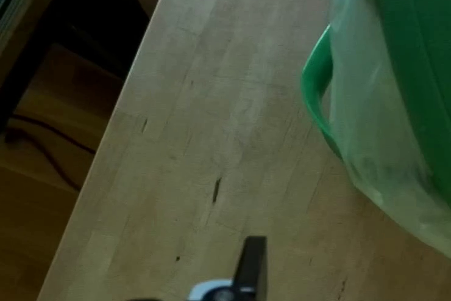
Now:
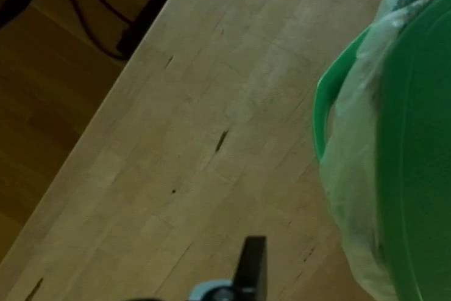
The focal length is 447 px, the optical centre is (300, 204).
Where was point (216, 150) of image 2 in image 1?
[213, 201]
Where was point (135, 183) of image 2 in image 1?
[134, 261]
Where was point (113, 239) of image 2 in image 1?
out of view
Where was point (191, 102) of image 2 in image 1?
[176, 158]
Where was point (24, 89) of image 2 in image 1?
[10, 250]
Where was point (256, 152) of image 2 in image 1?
[256, 192]
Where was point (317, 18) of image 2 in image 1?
[281, 45]
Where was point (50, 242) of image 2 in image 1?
out of view
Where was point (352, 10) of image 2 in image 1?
[313, 30]
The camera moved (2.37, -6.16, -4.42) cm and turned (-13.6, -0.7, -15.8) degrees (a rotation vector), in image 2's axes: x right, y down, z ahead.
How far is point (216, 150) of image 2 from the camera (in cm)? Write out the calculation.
In image 1: (213, 201)
Lens distortion: small
Without the rotation = (213, 201) rotated by (13.6, 0.7, 15.8) degrees = (235, 70)
Shift in y = 70 - 150 = -80 px
Pixels from centre = 70 - 204 = -134 px
Depth = (focal length * move down - pixels from centre * move ahead) / shift = (447 * (-6.16) - (-134) * (-4.42)) / (-80) = (-2753.52 - 592.28) / (-80) = -3345.8 / (-80) = 41.8 cm
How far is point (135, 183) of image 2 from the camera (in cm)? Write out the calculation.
In image 1: (134, 261)
Lens distortion: small
Without the rotation = (134, 261) rotated by (13.6, 0.7, 15.8) degrees = (144, 109)
Shift in y = 109 - 183 = -74 px
Pixels from centre = 109 - 204 = -95 px
Depth = (focal length * move down - pixels from centre * move ahead) / shift = (447 * (-6.16) - (-95) * (-4.42)) / (-74) = (-2753.52 - 419.9) / (-74) = -3173.42 / (-74) = 42.9 cm
